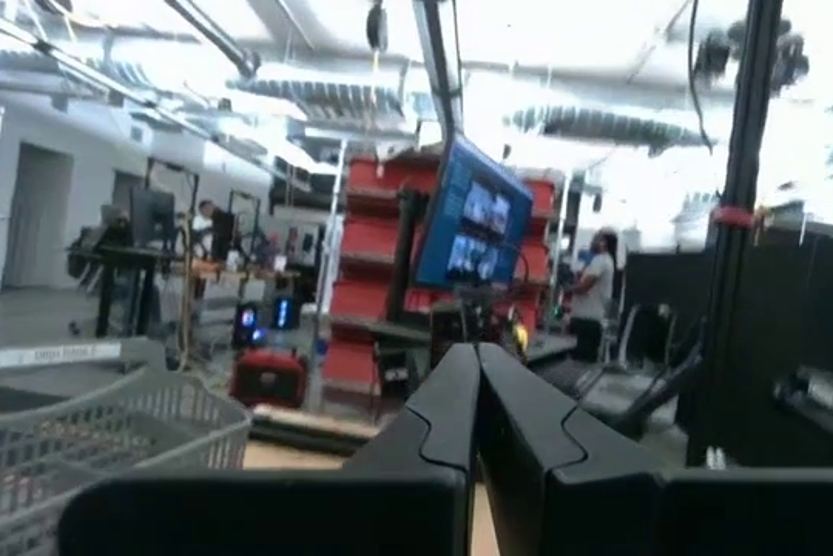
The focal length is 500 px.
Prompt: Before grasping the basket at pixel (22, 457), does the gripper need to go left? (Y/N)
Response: Y

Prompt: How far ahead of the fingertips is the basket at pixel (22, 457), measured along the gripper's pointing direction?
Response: The basket at pixel (22, 457) is 8.0in ahead.

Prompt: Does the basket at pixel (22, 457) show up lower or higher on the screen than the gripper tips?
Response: The basket at pixel (22, 457) is lower in the image.

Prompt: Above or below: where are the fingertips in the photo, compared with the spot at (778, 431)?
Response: The fingertips appear above the spot at (778, 431) in the photo.

